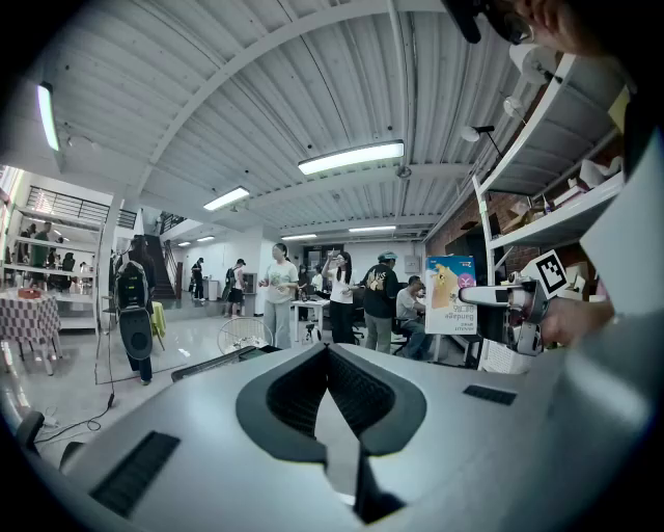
[request] depth from camera for the spot at 198,182
Answer in a sentence.
[reply] Measured from the camera, the spot at 198,182 is 2.16 m away.
[request] I want to know how far the spot at 418,267 is from the camera. Answer in a sentence.
[reply] The spot at 418,267 sits 4.66 m from the camera.
[request] Between the spot at 195,334 and the spot at 377,225, which is at greater depth? Answer in a sentence.
[reply] Ranking the spot at 195,334 and the spot at 377,225 by depth, the farther comes out as the spot at 377,225.
[request] camera to the spot at 232,217 distance pls
Answer in a sentence.
[reply] The range from the camera to the spot at 232,217 is 3.80 m.
[request] How much is the distance from the spot at 377,225 to the spot at 232,217? Answer in a sentence.
[reply] A string stretched from the spot at 377,225 to the spot at 232,217 would measure 3.87 m.
